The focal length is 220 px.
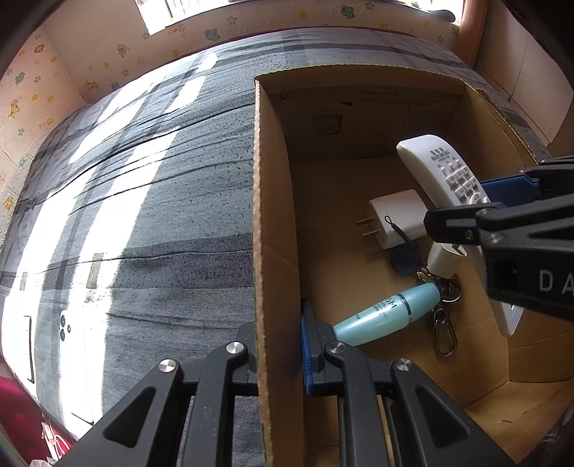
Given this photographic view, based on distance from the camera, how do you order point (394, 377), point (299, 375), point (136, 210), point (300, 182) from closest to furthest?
point (394, 377)
point (299, 375)
point (300, 182)
point (136, 210)

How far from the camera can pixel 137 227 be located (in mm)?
240

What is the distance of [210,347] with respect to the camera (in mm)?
168

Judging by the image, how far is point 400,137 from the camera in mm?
198

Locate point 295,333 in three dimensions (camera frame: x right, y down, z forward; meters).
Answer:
(0.006, 0.039, 0.096)

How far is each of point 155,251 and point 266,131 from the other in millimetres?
181

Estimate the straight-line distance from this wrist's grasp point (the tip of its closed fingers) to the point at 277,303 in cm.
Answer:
5.0

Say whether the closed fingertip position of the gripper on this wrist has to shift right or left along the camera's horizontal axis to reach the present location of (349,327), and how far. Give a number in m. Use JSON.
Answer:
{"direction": "right", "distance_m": 0.046}

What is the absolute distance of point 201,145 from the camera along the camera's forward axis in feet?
0.932

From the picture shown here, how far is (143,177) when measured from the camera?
0.924 ft

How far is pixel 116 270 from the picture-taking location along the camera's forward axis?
0.216 metres

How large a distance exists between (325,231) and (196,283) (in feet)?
0.424

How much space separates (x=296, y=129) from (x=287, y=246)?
0.475ft

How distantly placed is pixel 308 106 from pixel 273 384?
20.6 centimetres

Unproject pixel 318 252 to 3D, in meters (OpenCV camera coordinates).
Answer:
(0.031, 0.003, 0.191)

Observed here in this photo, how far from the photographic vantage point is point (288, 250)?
108mm

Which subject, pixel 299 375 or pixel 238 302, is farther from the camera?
pixel 238 302

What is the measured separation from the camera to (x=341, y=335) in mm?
141

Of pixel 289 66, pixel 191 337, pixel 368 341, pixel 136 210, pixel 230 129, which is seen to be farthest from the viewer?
pixel 289 66

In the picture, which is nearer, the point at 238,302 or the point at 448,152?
the point at 448,152

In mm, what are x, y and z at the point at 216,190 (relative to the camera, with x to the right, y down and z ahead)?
(-77, -66, 240)

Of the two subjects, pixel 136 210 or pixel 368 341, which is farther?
pixel 136 210

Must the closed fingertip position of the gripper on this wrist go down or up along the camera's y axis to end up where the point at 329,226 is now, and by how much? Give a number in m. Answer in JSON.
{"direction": "up", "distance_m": 0.055}

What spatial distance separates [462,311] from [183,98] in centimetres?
60.6

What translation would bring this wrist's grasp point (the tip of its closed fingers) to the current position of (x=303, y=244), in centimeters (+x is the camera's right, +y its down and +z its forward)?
(1.8, -3.9, 6.6)

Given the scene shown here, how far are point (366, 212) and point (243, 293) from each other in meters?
0.136

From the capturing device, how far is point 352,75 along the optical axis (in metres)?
0.140
